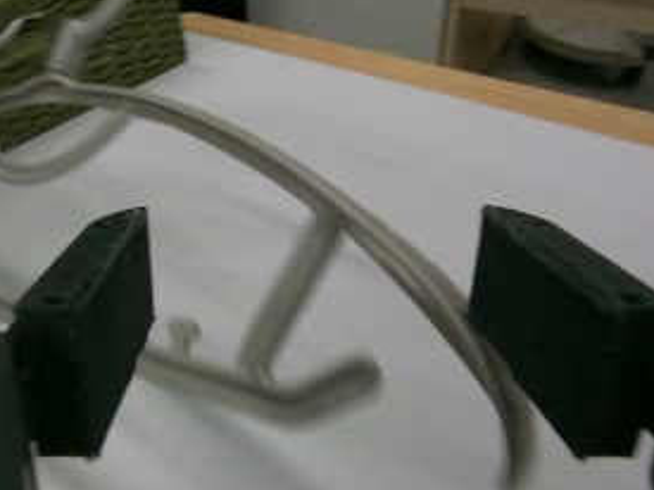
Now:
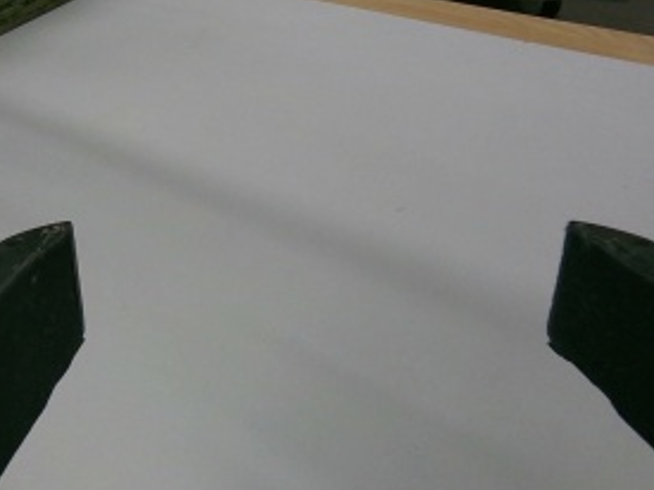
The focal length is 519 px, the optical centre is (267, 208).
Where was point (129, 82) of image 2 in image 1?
[217, 158]
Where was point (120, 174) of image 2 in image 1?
[208, 254]
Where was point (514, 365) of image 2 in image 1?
out of view
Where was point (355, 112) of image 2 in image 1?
[439, 205]
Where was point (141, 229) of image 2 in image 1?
[228, 314]
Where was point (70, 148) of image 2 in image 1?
[161, 223]
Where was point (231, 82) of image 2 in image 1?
[315, 164]
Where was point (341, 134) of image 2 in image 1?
[424, 227]
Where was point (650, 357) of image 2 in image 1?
on the gripper
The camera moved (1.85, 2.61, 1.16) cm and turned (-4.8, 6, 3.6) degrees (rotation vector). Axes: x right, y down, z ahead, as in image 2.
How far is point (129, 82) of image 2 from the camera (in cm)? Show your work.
In image 1: (217, 158)
Lens distortion: small
Corrected for the turn = (217, 158) rotated by (4.8, -6, -3.6) degrees = (156, 118)
Parallax in y = 118 - 82 = 36 px
Pixels from centre = 118 - 208 = -90 px
Depth = (focal length * move down - pixels from centre * move ahead) / parallax = (519 * 2.61 - (-90) * 1.16) / 36 = (1354.59 - (-104.4)) / 36 = 1458.99 / 36 = 40.5 cm
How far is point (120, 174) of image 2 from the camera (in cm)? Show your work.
In image 1: (208, 254)
Lens distortion: small
Corrected for the turn = (208, 254) rotated by (4.8, -6, -3.6) degrees = (154, 216)
Parallax in y = 216 - 174 = 42 px
Pixels from centre = 216 - 208 = 8 px
Depth = (focal length * move down - pixels from centre * move ahead) / parallax = (519 * 2.61 - 8 * 1.16) / 42 = (1354.59 - 9.28) / 42 = 1345.31 / 42 = 32.0 cm
